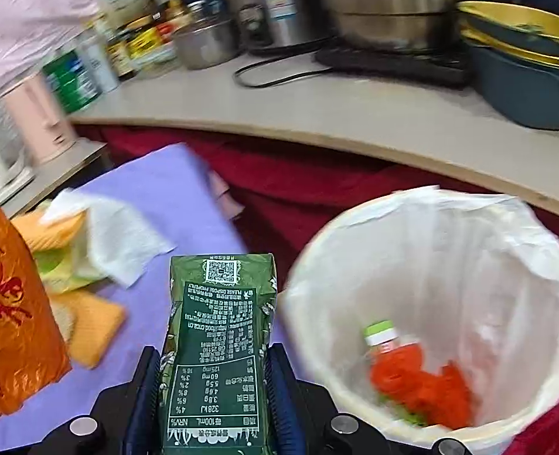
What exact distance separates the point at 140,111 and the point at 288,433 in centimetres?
76.8

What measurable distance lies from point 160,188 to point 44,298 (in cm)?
35.8

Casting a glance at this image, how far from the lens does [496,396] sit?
1.012 ft

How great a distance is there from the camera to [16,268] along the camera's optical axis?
5.82 inches

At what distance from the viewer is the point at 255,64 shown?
2.496 ft

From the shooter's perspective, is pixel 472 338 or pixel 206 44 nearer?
pixel 472 338

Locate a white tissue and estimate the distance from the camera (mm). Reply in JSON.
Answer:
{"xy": [118, 237], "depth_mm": 354}

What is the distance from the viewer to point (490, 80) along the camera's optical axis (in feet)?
1.357

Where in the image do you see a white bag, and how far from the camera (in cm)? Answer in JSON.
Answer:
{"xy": [522, 249], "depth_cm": 27.7}

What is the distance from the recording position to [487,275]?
1.102 feet

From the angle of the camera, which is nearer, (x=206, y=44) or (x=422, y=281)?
(x=422, y=281)

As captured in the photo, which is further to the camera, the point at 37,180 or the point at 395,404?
the point at 37,180

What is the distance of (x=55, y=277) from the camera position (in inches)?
13.22

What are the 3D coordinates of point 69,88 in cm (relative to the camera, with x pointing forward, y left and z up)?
(89.4, 59.8, 43.5)

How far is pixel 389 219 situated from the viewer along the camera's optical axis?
35.7 centimetres

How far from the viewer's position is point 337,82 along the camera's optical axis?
59.2cm

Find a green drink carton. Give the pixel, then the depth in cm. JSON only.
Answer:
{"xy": [218, 401], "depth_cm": 9.1}

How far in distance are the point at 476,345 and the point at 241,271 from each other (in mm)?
367

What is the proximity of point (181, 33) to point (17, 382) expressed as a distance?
901 millimetres

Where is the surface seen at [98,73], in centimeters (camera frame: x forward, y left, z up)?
(95.5, 53.5, 49.7)
